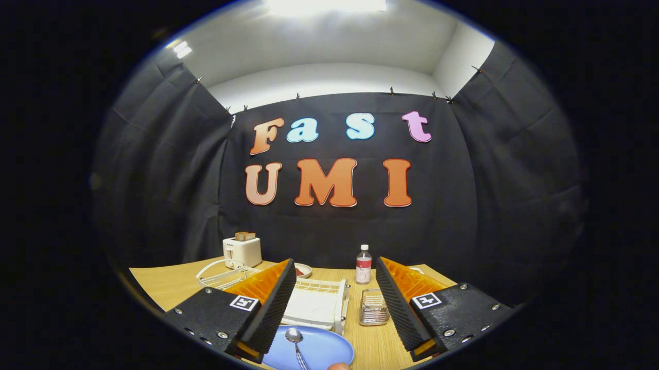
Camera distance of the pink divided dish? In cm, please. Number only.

can't see any pink divided dish

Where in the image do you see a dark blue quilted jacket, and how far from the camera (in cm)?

not in the image

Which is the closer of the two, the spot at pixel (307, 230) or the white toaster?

white toaster

